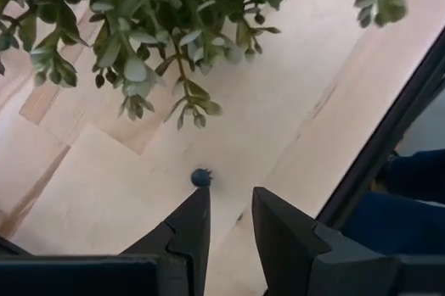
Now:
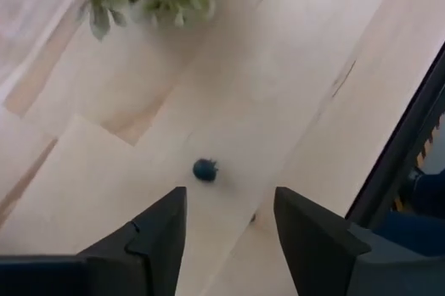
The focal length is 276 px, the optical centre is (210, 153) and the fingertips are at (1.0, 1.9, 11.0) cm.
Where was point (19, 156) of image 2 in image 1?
[36, 159]
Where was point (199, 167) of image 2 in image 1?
[197, 175]
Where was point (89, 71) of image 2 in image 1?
[98, 86]
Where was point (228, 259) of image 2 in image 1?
[217, 253]
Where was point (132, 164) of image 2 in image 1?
[138, 171]
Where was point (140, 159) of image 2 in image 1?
[145, 167]
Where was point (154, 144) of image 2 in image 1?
[157, 154]
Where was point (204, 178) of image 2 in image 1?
[201, 185]
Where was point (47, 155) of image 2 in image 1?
[61, 160]
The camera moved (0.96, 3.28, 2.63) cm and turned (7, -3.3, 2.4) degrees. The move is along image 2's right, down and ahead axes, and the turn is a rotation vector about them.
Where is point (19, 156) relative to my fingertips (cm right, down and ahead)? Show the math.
Same point in image 1: (36, 159)
Lens distortion: small
Without the rotation = (36, 159) rotated by (-7, 3.3, -2.4) degrees = (57, 199)
Shift in y = 199 - 156 = 43 px
Pixels from centre = 199 - 153 = 46 px
Depth = (focal length × move down - pixels from centre × move ahead) / shift = (276 × 3.28 - 46 × 2.63) / 43 = (905.28 - 120.98) / 43 = 784.3 / 43 = 18.2 cm
Right of the camera ≈ -12.8 cm
Down from the camera ≈ 0.2 cm
Offset = (right, down, depth) - fingertips = (-12.8, 0.2, 18.2) - (1.0, 1.9, 11.0) = (-13.8, -1.7, 7.2) cm
Between the fingers? no
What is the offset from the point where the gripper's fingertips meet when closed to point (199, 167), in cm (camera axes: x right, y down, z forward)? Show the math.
Same point in image 1: (197, 175)
Lens distortion: small
Without the rotation = (197, 175) rotated by (-7, 3.3, -2.4) degrees = (214, 210)
Shift in y = 210 - 167 = 43 px
Pixels from centre = 210 - 153 = 57 px
Depth = (focal length × move down - pixels from centre × move ahead) / shift = (276 × 3.28 - 57 × 2.63) / 43 = (905.28 - 149.91) / 43 = 755.37 / 43 = 17.6 cm
Right of the camera = (x - centre x) × depth / focal length = (199 - 210) × 17.6 / 276 = -0.7 cm
Down from the camera = (y - centre y) × depth / focal length = (167 - 153) × 17.6 / 276 = 0.9 cm
Offset = (right, down, depth) - fingertips = (-0.7, 0.9, 17.6) - (1.0, 1.9, 11.0) = (-1.7, -1.0, 6.6) cm
Between the fingers? no
